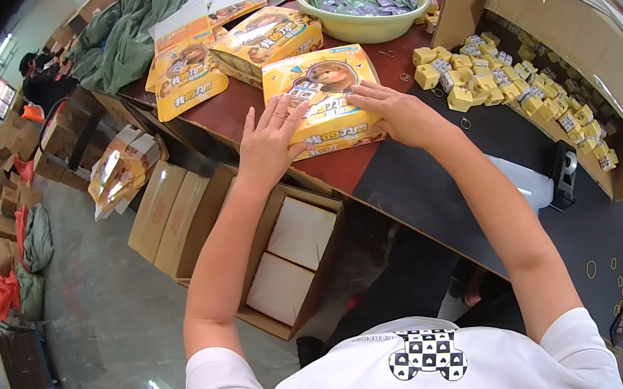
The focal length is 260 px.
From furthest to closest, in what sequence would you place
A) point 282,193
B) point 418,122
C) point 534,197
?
1. point 282,193
2. point 534,197
3. point 418,122

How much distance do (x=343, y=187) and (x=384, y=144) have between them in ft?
0.40

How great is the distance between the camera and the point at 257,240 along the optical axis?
85.1cm

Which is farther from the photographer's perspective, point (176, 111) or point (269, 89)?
point (176, 111)

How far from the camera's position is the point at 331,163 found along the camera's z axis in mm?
508

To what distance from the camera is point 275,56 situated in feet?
1.68

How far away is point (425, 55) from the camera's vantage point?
1.669ft

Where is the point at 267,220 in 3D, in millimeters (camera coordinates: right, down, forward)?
(-150, 87, 860)

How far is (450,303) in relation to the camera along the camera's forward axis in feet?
3.22

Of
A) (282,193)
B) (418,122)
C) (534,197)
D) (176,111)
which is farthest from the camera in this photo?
(282,193)

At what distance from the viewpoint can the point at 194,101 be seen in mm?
616

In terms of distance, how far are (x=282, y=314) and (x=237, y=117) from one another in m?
0.62

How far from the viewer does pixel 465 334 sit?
0.21 metres

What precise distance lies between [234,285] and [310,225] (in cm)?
54.7

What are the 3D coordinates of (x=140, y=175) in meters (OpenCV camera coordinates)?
(-0.968, -0.140, 1.210)

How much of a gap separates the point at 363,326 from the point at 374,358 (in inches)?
12.92

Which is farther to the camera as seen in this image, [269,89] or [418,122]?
[269,89]

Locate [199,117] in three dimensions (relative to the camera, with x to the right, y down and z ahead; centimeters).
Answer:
(-29.5, -20.6, 60.6)

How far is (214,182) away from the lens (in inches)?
34.08

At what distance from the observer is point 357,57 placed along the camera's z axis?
457 mm

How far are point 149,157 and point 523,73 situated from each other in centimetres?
167.6

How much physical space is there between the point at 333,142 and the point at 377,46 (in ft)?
1.16
